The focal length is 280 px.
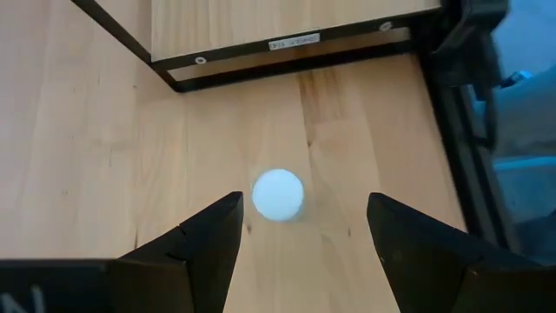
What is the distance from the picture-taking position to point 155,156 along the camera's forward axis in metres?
0.227

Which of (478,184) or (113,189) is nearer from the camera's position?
(478,184)

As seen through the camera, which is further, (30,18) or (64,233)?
(30,18)

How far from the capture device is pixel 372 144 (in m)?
0.209

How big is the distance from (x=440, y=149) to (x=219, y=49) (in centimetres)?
17.2

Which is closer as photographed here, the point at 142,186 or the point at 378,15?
the point at 378,15

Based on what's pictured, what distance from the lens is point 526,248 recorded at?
0.179 m

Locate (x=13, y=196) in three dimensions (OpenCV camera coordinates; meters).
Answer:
(-0.223, 0.031, 0.233)

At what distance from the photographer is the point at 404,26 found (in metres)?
0.193

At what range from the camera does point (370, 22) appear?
0.186 meters

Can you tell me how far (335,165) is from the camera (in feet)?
0.682

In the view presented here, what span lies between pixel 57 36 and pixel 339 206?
1.030 feet

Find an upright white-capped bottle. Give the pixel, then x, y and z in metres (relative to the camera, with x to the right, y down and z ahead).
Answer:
(278, 193), at (-0.001, 0.018, 0.144)

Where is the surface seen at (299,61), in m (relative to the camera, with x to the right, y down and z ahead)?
(0.015, -0.079, 0.226)

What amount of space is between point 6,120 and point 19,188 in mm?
71

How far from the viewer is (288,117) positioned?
8.75 inches

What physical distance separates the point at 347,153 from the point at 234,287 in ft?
0.407

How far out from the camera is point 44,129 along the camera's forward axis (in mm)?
248
